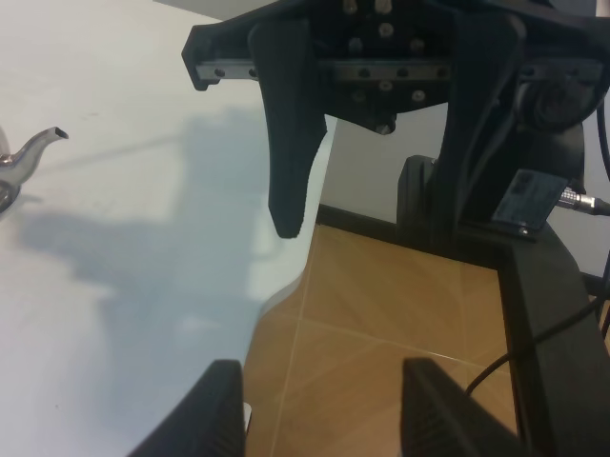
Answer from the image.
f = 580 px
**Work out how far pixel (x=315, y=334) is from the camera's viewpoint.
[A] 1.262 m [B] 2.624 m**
A

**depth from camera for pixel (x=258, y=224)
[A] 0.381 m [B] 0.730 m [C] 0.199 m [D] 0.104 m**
A

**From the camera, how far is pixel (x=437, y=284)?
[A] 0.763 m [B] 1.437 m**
B

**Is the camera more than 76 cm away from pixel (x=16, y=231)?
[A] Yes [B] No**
B

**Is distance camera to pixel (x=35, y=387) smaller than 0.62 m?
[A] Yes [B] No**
A

